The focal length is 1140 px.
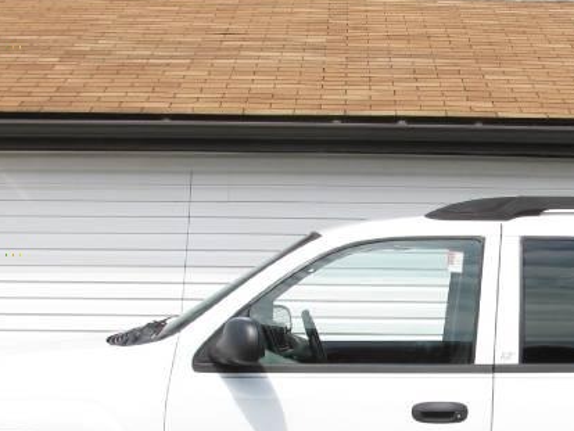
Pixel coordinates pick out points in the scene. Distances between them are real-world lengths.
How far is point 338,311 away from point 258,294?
69.8 inches

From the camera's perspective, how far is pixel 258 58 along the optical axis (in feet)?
31.9

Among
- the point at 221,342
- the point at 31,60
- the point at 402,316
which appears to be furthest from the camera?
the point at 31,60

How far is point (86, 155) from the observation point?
8.59 meters

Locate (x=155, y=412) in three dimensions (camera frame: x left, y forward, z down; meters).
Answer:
(0.54, 4.82, 0.82)

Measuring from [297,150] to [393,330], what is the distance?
3332 mm

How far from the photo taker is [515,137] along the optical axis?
8.05m

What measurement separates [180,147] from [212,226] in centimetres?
61

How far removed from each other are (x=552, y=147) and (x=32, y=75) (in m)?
4.08

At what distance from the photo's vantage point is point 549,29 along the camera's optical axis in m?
10.9

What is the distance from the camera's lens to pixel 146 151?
850 cm

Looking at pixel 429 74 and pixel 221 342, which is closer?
pixel 221 342

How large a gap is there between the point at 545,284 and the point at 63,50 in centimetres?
628

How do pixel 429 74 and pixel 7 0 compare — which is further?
pixel 7 0

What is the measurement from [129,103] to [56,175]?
0.75m

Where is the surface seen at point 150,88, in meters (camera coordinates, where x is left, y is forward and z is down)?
(1.01, 8.91, -0.95)

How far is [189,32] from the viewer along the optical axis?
10.7 m

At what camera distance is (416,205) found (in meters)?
8.34

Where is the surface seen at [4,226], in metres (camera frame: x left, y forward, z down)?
(2.02, 8.63, 0.09)

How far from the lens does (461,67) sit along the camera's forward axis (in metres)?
9.43

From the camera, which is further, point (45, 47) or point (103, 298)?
point (45, 47)

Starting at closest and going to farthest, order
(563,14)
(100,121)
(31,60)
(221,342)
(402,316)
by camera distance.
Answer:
1. (221,342)
2. (402,316)
3. (100,121)
4. (31,60)
5. (563,14)

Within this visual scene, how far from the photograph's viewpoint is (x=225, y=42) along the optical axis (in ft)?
33.9
